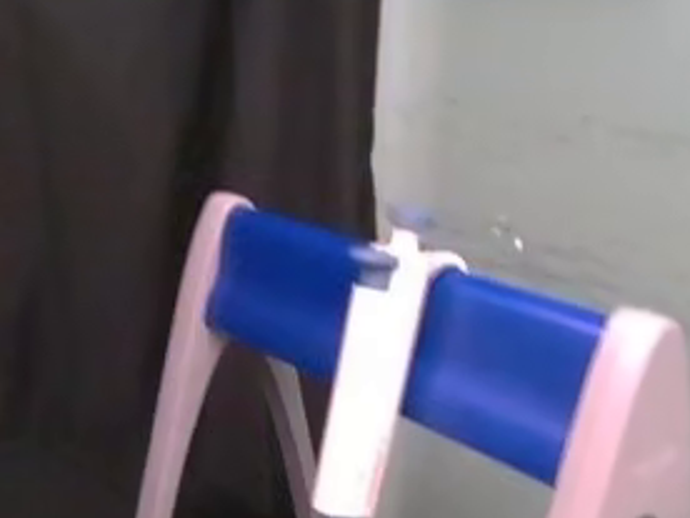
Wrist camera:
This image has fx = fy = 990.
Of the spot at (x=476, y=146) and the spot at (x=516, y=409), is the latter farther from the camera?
No.
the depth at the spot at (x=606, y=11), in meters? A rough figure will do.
Approximately 0.82 m.
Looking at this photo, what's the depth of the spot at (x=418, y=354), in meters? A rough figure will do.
Approximately 0.44 m.
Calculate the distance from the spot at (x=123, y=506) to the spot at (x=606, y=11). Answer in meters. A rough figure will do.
Approximately 0.55 m.
